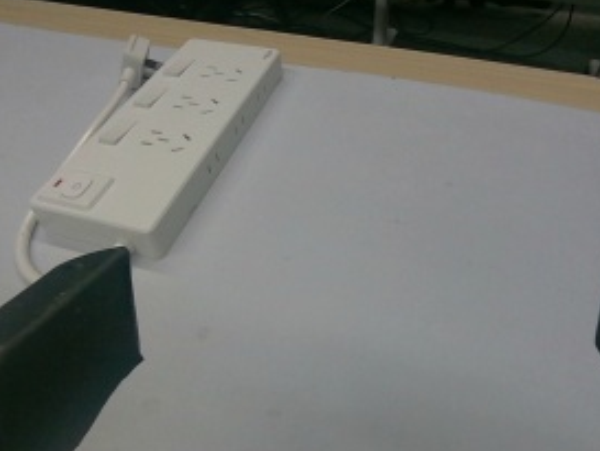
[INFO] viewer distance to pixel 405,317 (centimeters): 25.2
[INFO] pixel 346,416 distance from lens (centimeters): 21.9
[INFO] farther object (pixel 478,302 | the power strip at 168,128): power strip at 168,128
